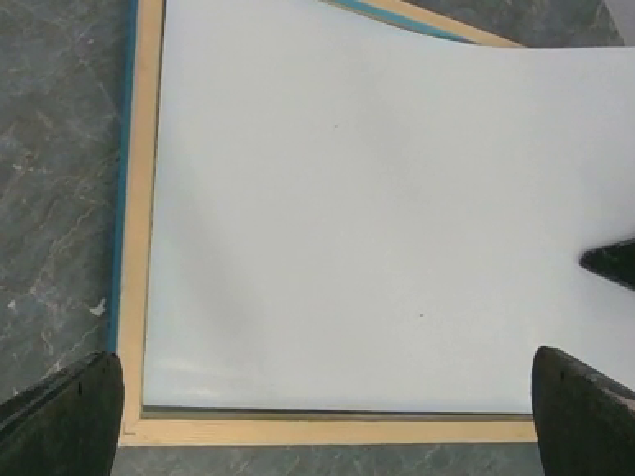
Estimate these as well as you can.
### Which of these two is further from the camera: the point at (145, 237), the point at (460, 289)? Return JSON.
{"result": "point at (460, 289)"}

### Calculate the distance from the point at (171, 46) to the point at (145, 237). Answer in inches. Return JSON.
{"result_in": 5.3}

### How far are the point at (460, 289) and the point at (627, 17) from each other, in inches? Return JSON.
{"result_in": 15.8}

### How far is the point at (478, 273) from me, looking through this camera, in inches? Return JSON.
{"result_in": 21.9}

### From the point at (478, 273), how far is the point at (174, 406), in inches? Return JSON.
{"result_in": 10.4}

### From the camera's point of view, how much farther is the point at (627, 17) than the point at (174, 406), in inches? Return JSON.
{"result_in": 13.1}

